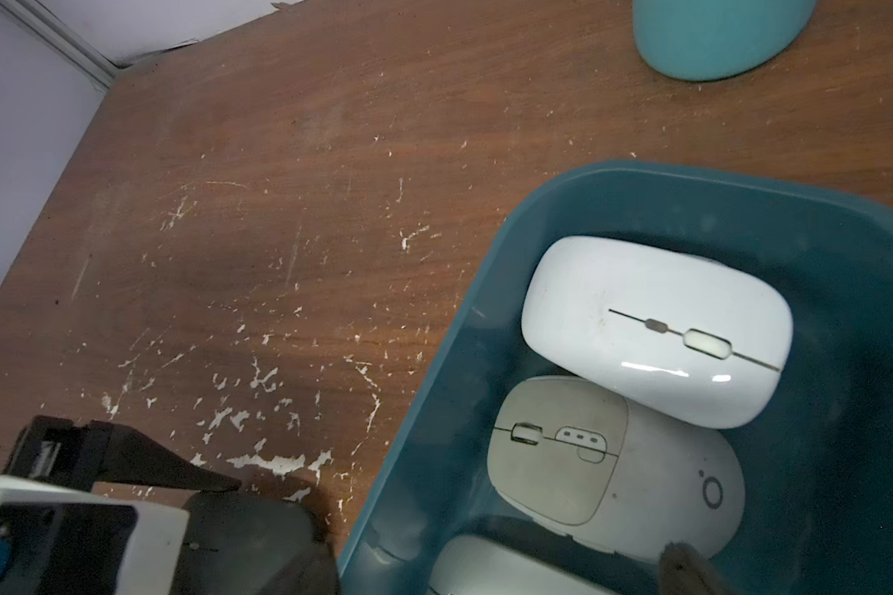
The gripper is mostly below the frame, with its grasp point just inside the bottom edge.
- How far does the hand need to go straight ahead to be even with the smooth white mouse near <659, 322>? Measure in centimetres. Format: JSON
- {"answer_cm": 8.2}
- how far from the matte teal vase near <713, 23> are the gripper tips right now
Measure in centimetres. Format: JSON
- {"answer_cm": 26.2}
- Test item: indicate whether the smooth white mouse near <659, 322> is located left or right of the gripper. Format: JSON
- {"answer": "right"}
